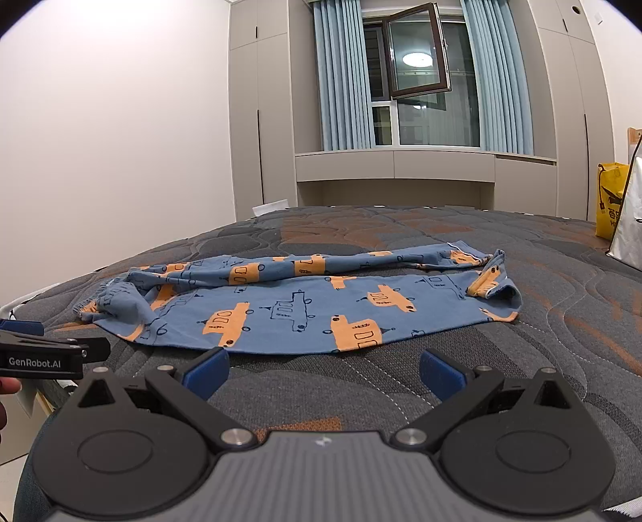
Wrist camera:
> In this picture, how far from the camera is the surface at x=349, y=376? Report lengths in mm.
about 153 mm
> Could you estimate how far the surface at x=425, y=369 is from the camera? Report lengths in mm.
about 113 mm
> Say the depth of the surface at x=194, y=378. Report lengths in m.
about 0.090 m
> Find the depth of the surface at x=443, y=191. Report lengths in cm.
about 152.2 cm
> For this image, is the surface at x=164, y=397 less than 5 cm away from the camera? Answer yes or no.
no
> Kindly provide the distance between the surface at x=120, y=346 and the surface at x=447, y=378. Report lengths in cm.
about 26.9 cm
